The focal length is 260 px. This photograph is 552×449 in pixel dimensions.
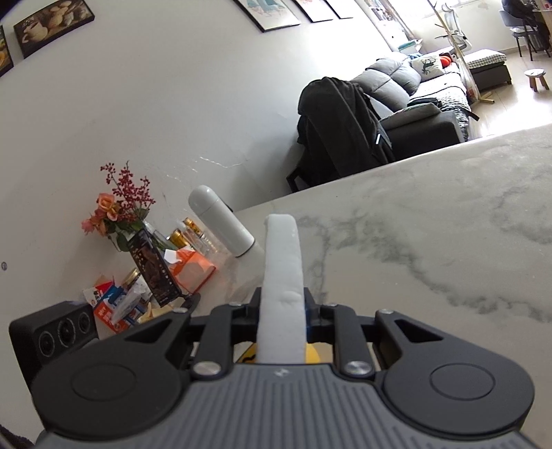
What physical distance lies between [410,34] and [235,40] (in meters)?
3.639

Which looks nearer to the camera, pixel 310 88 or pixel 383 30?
pixel 310 88

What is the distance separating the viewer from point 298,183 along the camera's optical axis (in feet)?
4.155

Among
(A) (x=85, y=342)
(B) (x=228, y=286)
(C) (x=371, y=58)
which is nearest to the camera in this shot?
(A) (x=85, y=342)

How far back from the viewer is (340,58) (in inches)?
72.82

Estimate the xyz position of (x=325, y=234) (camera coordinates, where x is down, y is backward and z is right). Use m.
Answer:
(0.007, -0.434, 0.070)

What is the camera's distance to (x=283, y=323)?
0.283 ft

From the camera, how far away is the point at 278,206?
0.692m

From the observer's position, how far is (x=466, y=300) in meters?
0.185

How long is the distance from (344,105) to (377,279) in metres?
0.882

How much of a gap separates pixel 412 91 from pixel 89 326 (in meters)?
2.648

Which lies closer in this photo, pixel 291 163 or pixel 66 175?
pixel 66 175

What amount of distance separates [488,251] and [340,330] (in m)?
0.228

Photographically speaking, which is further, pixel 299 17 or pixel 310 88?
pixel 299 17

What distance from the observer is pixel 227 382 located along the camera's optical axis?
0.167 feet

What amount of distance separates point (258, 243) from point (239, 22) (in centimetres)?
147.7

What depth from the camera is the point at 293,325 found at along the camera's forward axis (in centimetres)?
8.6

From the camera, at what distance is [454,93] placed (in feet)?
4.732

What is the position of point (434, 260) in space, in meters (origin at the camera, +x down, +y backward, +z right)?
(0.032, -0.246, 0.164)

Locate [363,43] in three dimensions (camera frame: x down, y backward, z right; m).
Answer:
(-2.135, -2.251, 0.898)

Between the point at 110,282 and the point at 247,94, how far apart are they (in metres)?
1.085

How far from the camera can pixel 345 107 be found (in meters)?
0.944

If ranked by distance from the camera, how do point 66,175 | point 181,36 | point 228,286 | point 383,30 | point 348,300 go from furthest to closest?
1. point 383,30
2. point 181,36
3. point 66,175
4. point 228,286
5. point 348,300
